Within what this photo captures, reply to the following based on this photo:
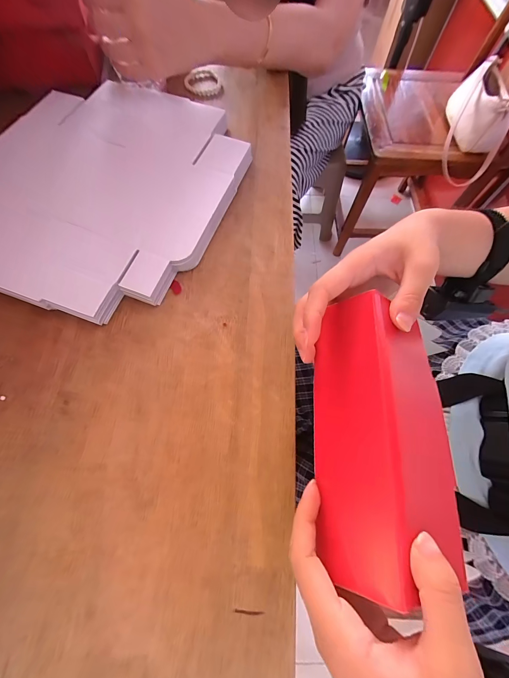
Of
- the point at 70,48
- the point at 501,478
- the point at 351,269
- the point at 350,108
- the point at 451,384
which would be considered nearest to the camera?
the point at 351,269

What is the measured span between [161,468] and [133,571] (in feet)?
0.217

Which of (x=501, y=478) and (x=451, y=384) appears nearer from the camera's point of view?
(x=501, y=478)

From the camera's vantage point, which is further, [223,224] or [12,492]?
[223,224]

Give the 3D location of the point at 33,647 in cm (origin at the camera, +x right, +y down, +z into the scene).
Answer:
(-13.9, 19.5, 18.5)

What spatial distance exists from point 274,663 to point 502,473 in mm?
240

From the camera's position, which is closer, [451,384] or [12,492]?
[12,492]

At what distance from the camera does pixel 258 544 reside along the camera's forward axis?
0.208m

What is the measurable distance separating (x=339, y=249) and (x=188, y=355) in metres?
1.092

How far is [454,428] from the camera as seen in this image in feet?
1.021

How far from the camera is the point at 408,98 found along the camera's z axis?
981 millimetres

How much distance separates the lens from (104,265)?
268mm

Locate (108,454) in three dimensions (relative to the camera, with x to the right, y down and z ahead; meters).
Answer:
(-0.114, 0.090, 0.229)

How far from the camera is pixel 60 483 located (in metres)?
0.220

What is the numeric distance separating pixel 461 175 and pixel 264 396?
1.044 meters

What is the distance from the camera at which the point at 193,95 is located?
15.83 inches

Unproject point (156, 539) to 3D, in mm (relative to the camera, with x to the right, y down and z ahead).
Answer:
(-70, 143, 209)

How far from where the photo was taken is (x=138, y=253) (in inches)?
10.86

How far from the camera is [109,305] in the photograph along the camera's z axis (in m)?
0.265

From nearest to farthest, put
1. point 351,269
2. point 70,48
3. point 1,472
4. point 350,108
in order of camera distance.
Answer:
1. point 351,269
2. point 1,472
3. point 70,48
4. point 350,108

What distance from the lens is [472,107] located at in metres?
0.799

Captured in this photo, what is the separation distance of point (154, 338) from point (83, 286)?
0.248 feet

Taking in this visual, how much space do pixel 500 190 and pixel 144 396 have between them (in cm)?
119.0
